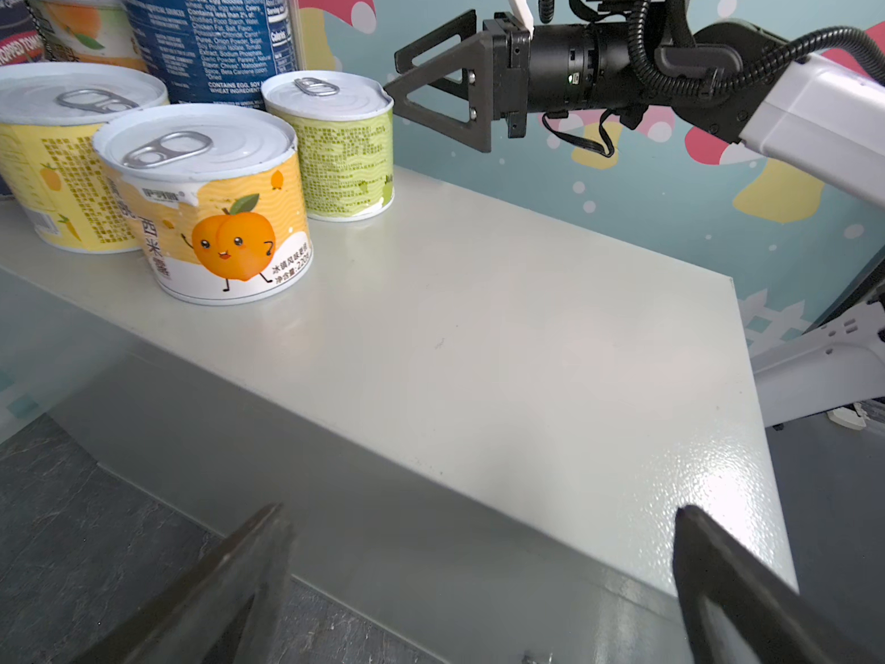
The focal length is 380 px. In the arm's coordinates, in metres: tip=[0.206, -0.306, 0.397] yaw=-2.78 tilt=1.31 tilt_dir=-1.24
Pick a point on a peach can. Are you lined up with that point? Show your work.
Peach can: at (210, 218)
Spot straight below the gripper: (460, 583)
Error right in the picture ≈ -0.111 m
Error up in the picture ≈ 0.105 m
Picture right, in the arm's axes = (cos(yaw), sin(yaw)) = (cos(-2.78), sin(-2.78)) = (-0.935, -0.354)
Picture up, in the arm's axes = (-sin(yaw), cos(yaw)) = (0.354, -0.935)
Move = error right · picture right + error up · picture up = -0.111 · (-0.935, -0.354) + 0.105 · (0.354, -0.935) = (0.141, -0.059) m
Target = tip + move = (0.206, -0.306) + (0.141, -0.059) = (0.347, -0.365) m
Distance to move = √(0.141² + (-0.059)²) = 0.153 m
Lined up (within 0.02 m)? 0.153 ≥ 0.02, so no
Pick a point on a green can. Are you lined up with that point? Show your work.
Green can: at (341, 153)
Spot straight below the gripper: (460, 583)
Error right in the picture ≈ -0.080 m
Error up in the picture ≈ 0.186 m
Picture right, in the arm's axes = (cos(yaw), sin(yaw)) = (cos(-2.78), sin(-2.78)) = (-0.935, -0.354)
Picture up, in the arm's axes = (-sin(yaw), cos(yaw)) = (0.354, -0.935)
Move = error right · picture right + error up · picture up = -0.080 · (-0.935, -0.354) + 0.186 · (0.354, -0.935) = (0.141, -0.146) m
Target = tip + move = (0.206, -0.306) + (0.141, -0.146) = (0.347, -0.452) m
Distance to move = √(0.141² + (-0.146)²) = 0.203 m
Lined up (within 0.02 m)? 0.203 ≥ 0.02, so no
